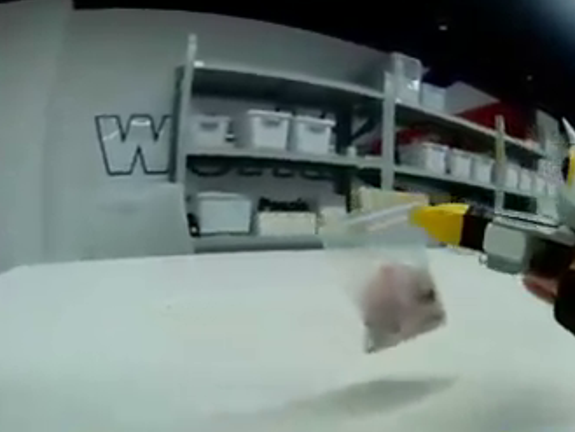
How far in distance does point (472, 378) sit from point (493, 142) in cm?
394.4

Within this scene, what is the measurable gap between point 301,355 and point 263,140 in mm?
2135

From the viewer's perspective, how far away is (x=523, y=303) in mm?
584

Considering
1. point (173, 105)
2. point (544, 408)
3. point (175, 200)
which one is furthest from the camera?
point (173, 105)

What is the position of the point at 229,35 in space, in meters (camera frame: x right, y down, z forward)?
(-0.534, -1.632, 3.018)

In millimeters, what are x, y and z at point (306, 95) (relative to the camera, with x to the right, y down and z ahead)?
(140, -989, 2903)

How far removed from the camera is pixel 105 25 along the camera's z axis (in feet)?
8.291

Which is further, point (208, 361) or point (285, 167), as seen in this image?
point (285, 167)

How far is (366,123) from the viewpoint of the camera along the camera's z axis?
3.449 meters

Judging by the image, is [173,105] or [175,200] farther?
[173,105]

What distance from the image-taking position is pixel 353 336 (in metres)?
0.418

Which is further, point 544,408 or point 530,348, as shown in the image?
point 530,348

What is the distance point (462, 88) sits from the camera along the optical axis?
13.362 ft

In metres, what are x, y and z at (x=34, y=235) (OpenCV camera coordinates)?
(-1.791, 0.046, 2.164)

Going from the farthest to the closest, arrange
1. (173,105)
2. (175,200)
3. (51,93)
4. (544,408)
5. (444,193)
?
1. (444,193)
2. (173,105)
3. (51,93)
4. (175,200)
5. (544,408)

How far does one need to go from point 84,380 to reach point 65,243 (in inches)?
103.50

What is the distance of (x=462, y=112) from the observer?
13.356 ft

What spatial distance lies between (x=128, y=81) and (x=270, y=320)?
2.807 metres

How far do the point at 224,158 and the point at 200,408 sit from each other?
2.700m

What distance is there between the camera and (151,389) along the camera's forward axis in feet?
0.897

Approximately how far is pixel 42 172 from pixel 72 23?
1.298m

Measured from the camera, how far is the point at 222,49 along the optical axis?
2990 millimetres

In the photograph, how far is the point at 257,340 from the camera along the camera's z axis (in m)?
0.406
